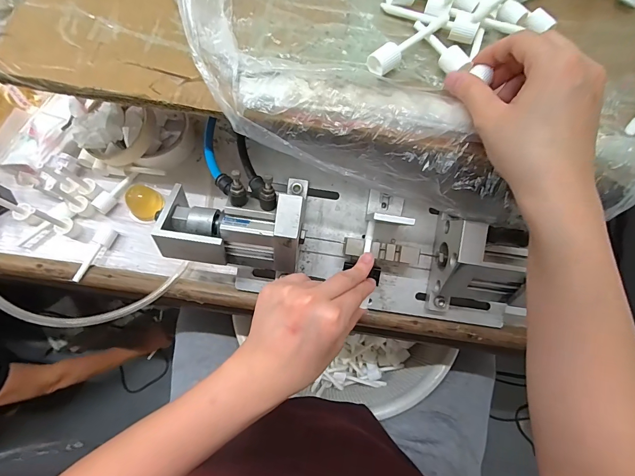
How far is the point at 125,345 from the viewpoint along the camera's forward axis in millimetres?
1032

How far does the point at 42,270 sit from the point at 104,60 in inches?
9.08

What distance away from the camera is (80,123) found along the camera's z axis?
1.237 ft

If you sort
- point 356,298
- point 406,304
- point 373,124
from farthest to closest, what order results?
1. point 406,304
2. point 356,298
3. point 373,124

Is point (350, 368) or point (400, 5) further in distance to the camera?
point (350, 368)

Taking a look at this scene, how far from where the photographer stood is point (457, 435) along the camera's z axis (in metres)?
0.467

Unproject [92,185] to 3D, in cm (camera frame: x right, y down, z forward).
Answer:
(-25.1, -5.9, 38.7)

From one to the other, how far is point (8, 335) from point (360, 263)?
1.224 m

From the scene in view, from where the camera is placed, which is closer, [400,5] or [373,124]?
[373,124]

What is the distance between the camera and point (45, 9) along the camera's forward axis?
0.298m

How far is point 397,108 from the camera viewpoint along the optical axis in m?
0.251

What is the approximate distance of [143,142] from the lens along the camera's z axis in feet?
1.244

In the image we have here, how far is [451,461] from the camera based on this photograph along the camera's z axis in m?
0.439

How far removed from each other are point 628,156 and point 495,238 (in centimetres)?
10.3

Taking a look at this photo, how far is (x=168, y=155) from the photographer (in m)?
0.398

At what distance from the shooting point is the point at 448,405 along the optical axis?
19.71 inches

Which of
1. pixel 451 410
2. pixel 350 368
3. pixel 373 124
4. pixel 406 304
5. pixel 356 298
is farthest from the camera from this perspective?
pixel 350 368

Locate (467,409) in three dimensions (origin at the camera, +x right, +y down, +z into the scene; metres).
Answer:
(0.224, 0.256, 0.519)

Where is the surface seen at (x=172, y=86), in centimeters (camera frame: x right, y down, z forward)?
(-11.5, -12.0, 27.5)

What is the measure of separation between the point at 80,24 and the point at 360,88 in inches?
9.75

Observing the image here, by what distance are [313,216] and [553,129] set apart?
0.216 m

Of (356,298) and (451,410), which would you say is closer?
(356,298)

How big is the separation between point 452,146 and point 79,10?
0.334 meters
